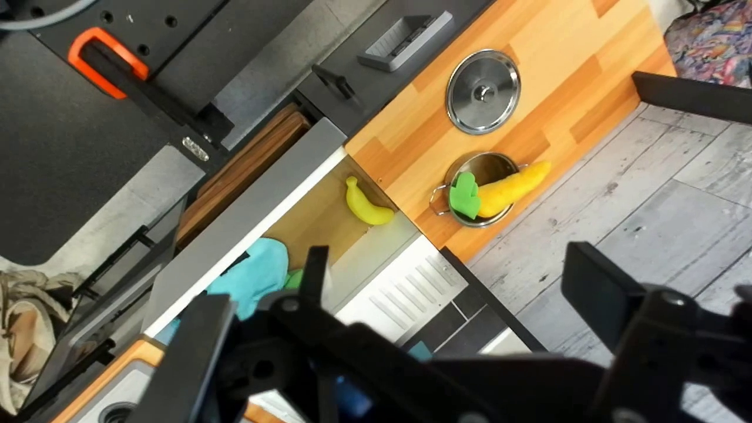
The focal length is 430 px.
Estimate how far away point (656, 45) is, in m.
0.567
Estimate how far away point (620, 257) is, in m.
0.469
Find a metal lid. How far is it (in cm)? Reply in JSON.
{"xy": [469, 108], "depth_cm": 52.8}
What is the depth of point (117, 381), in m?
0.529
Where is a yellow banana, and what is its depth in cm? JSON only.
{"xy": [365, 206], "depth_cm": 63.3}
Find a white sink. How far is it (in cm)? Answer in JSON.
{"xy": [415, 288], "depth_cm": 62.1}
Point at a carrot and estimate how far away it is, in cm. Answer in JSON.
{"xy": [509, 191], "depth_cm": 55.8}
